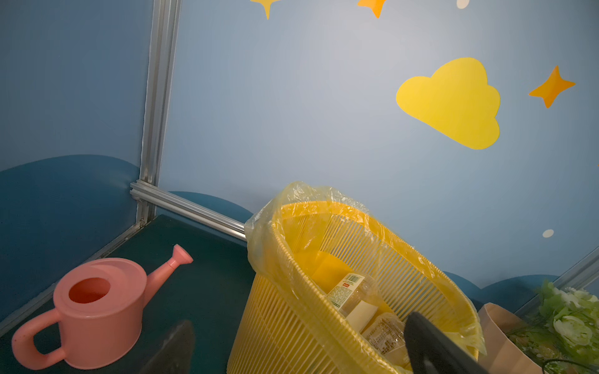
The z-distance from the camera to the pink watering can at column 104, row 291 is 12 in.
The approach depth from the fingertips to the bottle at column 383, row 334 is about 5 in.
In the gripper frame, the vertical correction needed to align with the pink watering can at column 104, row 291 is 6 in down.
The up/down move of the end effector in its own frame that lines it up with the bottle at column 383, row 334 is 8 in down.
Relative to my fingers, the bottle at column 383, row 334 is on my right.
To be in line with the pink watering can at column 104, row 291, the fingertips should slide 10 in to the left.
